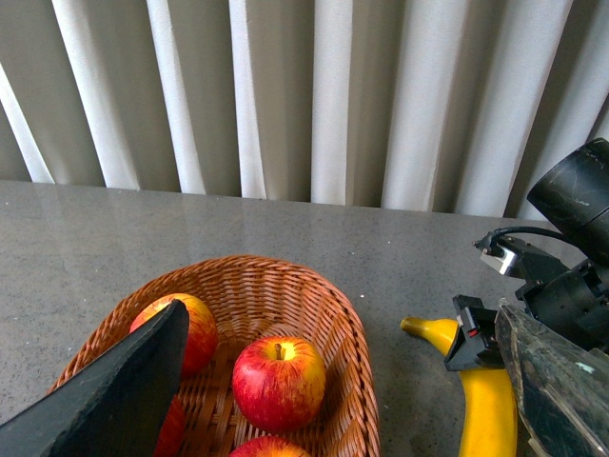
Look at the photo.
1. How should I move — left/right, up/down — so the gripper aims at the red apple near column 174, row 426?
10.0 centimeters to the left, 18.2 centimeters down
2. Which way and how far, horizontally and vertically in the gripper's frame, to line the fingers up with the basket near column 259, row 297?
5.6 centimeters to the left, 19.8 centimeters down
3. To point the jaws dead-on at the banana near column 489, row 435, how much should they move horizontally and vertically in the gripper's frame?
13.1 centimeters to the right, 20.3 centimeters down
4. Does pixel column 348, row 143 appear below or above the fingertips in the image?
above
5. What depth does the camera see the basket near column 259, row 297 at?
41.3 centimeters
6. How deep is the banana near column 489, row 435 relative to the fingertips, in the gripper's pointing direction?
9.1 centimeters
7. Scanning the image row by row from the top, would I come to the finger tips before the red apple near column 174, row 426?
yes
